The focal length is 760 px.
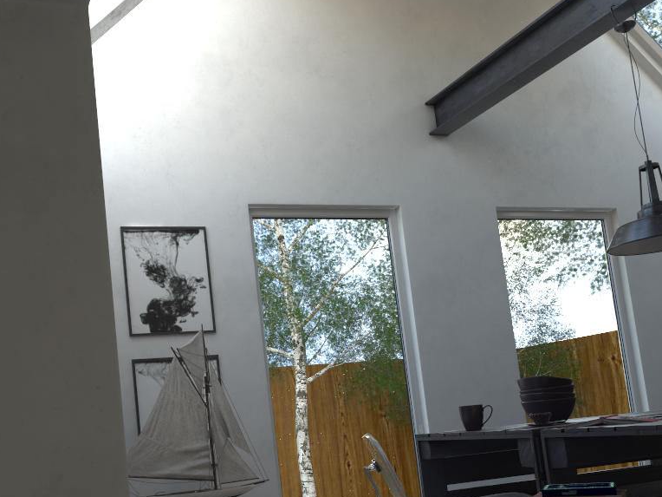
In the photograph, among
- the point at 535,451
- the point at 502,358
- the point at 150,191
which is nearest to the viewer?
the point at 535,451

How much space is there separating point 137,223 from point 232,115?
34.4 inches

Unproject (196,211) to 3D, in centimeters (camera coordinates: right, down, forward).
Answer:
(-73, -21, 413)

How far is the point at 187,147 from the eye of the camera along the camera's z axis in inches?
165

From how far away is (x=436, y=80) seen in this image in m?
5.10

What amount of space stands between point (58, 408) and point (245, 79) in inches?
116

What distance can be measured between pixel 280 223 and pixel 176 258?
718mm

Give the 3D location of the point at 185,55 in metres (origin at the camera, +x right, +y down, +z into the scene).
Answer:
(-0.80, -1.08, 4.34)

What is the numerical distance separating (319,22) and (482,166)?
1344 mm

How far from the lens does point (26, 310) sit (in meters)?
1.90

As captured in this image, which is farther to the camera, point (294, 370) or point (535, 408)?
point (294, 370)

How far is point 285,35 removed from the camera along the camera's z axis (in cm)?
467

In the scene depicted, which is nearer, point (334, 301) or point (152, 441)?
point (152, 441)

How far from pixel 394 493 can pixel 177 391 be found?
1.06 m

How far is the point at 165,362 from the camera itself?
3829 millimetres

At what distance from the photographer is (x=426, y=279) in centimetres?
470

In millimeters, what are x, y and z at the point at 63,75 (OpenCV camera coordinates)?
(-740, -485, 2111)

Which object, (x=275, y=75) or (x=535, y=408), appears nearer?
(x=535, y=408)

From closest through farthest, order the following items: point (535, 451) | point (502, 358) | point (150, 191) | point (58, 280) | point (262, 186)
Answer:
1. point (58, 280)
2. point (535, 451)
3. point (150, 191)
4. point (262, 186)
5. point (502, 358)

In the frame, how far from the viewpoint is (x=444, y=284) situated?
15.6ft

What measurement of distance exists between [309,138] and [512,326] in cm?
170

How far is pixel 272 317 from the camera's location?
14.0ft

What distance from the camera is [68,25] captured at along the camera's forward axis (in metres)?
2.15
